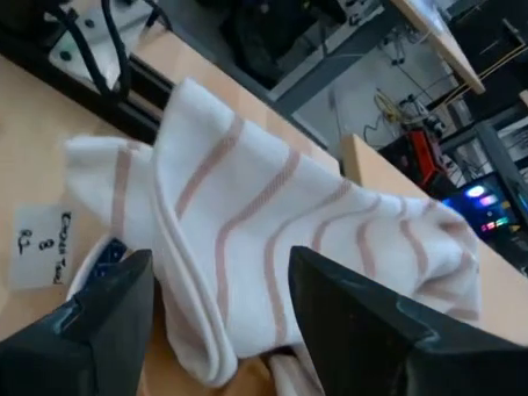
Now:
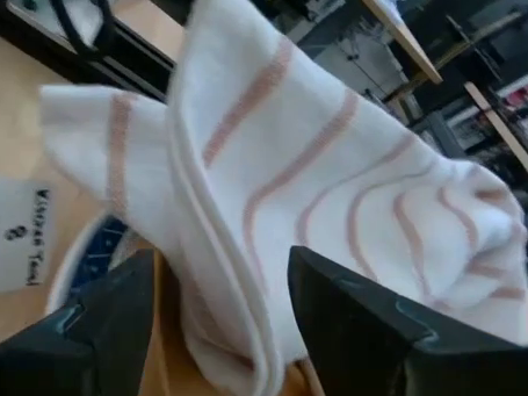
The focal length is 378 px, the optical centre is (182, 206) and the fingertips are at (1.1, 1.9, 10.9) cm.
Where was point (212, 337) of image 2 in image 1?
[185, 333]
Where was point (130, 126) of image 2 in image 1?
[131, 169]
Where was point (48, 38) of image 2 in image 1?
[79, 83]
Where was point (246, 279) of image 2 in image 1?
[204, 294]
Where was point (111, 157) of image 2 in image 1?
[116, 193]
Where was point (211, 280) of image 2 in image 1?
[181, 293]
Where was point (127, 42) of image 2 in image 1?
[147, 80]
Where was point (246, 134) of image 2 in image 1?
[213, 182]
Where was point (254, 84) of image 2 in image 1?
[215, 149]
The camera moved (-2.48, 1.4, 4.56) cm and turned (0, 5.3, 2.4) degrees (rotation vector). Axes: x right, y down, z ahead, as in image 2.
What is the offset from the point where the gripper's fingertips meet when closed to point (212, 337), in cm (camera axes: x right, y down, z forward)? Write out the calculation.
Same point in image 1: (185, 333)
Lens distortion: small
Without the rotation = (185, 333) rotated by (0, -5.3, -2.4) degrees = (155, 334)
Disparity in x = 155 - 212 = -57 px
Pixels from centre = 155 - 182 = -27 px
Depth = (focal length * move right - pixels from centre * move ahead) / disparity = (378 * (-2.48) - (-27) * 4.56) / (-57) = (-937.44 - (-123.12)) / (-57) = -814.32 / (-57) = 14.3 cm
Right of the camera = (x - centre x) * depth / focal length = (212 - 182) * 14.3 / 378 = 1.1 cm
Down from the camera = (y - centre y) * depth / focal length = (337 - 206) * 14.3 / 378 = 5.0 cm
From the fingertips = (right, down, depth) - fingertips = (1.1, 5.0, 14.3) - (1.1, 1.9, 10.9) = (0.0, 3.1, 3.4) cm
Between the fingers? no
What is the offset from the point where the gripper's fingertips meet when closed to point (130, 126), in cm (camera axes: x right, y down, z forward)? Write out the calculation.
Same point in image 1: (131, 169)
Lens distortion: small
Without the rotation = (131, 169) rotated by (0, -5.3, -2.4) degrees = (93, 171)
Disparity in y = 171 - 126 = 45 px
Pixels from centre = 171 - 206 = -35 px
Depth = (focal length * move down - pixels from centre * move ahead) / disparity = (378 * 1.4 - (-35) * 4.56) / 45 = (529.2 - (-159.6)) / 45 = 688.8 / 45 = 15.3 cm
Right of the camera = (x - centre x) * depth / focal length = (130 - 182) * 15.3 / 378 = -2.1 cm
Down from the camera = (y - centre y) * depth / focal length = (126 - 206) * 15.3 / 378 = -3.2 cm
From the fingertips = (right, down, depth) - fingertips = (-2.1, -3.2, 15.3) - (1.1, 1.9, 10.9) = (-3.2, -5.1, 4.4) cm
Between the fingers? no
